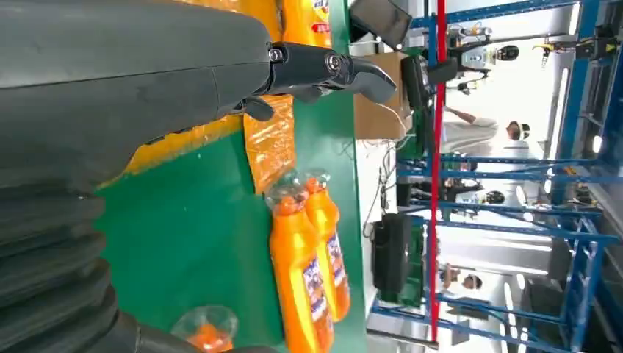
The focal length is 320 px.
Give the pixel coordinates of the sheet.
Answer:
(270, 140)

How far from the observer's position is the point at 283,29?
47.1 centimetres

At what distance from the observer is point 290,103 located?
0.49 meters

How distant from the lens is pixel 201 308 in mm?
356

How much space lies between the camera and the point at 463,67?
11.427 ft

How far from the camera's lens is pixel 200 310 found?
35.3 cm

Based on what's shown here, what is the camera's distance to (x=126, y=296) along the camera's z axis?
0.28 metres

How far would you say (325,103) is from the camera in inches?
25.48
